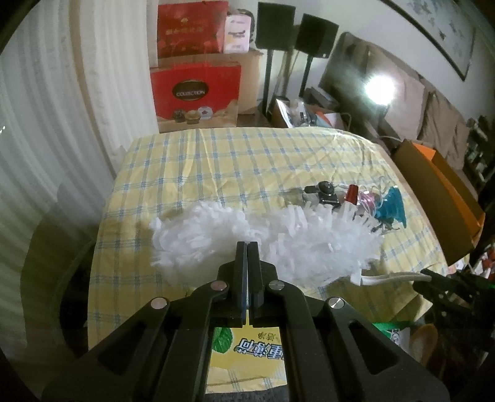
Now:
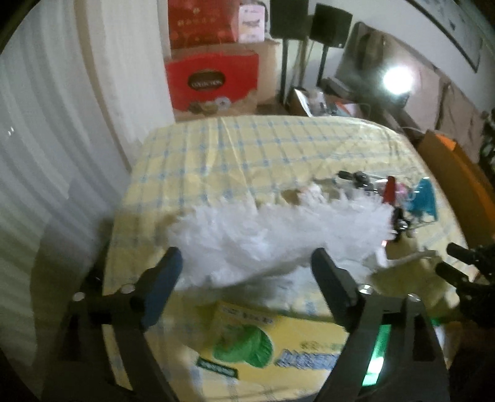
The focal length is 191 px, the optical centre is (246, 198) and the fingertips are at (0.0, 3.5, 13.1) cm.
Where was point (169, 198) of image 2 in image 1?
[148, 205]
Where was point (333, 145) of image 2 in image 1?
[304, 156]
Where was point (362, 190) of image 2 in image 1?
[326, 199]
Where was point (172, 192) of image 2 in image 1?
[151, 200]
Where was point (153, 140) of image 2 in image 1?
[136, 150]
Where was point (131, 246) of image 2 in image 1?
[113, 249]
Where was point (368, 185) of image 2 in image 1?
[332, 195]
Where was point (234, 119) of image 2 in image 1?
[211, 131]
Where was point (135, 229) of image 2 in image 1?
[118, 233]
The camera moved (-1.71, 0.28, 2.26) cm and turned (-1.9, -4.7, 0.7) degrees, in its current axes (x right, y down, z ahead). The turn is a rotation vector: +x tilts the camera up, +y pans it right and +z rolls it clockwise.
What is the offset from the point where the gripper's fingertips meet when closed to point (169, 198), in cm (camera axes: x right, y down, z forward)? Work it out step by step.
Match in image 1: (148, 205)
Lens distortion: small
With the camera's turn undone = (148, 205) rotated by (1.9, 4.7, -0.7) degrees = (167, 200)
Shift in x = 167 − 169 = -2 px, too small to triangulate
Depth by eye ≈ 21.9 cm
Right of the camera ≈ -9.3 cm
Down from the camera ≈ -0.1 cm
From the fingertips = (right, down, depth) − fingertips = (-9.3, -0.1, 21.9) − (0.0, 3.5, 13.1) = (-9.3, -3.6, 8.8) cm
Between the fingers? no
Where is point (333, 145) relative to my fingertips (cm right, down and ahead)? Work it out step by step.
Match in image 1: (304, 156)
Lens distortion: too large to triangulate
Depth by eye ≈ 28.6 cm
Right of the camera ≈ 14.6 cm
Down from the camera ≈ -8.9 cm
From the fingertips = (right, down, depth) − fingertips = (14.6, -8.9, 28.6) − (0.0, 3.5, 13.1) = (14.6, -12.4, 15.5) cm
Between the fingers? no
